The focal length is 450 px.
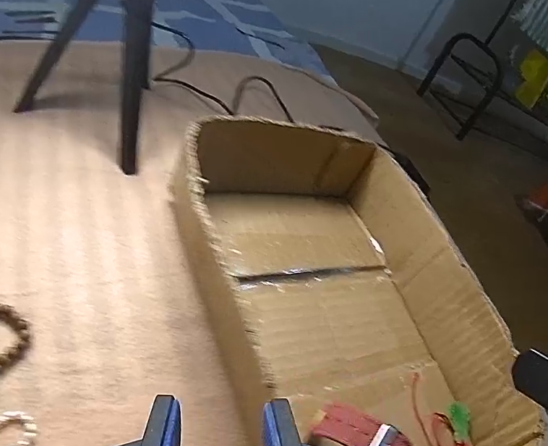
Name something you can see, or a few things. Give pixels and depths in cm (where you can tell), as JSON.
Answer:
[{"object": "open cardboard box", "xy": [448, 268], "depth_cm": 29.8}, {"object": "black tripod", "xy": [137, 22], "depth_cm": 28.2}, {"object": "red woven band", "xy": [369, 442]}, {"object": "green pendant", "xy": [452, 434], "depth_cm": 25.0}]

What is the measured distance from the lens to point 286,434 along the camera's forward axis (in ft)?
0.30

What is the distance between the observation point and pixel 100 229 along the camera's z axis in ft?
0.88

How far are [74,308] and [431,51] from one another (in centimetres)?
218.7

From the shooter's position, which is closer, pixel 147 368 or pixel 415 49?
pixel 147 368

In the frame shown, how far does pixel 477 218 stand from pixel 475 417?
1150 mm

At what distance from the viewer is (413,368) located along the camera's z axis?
280 mm

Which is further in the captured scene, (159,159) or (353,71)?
(353,71)

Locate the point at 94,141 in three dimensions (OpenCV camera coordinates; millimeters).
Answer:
(-138, -68, 327)

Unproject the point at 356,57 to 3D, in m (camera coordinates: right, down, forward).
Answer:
(0.383, -0.751, 1.900)

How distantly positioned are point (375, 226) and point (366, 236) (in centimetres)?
1.1

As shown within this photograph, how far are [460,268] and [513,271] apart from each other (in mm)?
1064

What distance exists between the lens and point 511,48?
199.1cm

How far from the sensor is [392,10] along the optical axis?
1.78 metres

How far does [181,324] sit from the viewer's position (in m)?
0.24

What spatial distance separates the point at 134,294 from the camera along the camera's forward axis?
242mm

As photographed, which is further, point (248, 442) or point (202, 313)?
point (202, 313)

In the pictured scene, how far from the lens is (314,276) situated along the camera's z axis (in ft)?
0.99
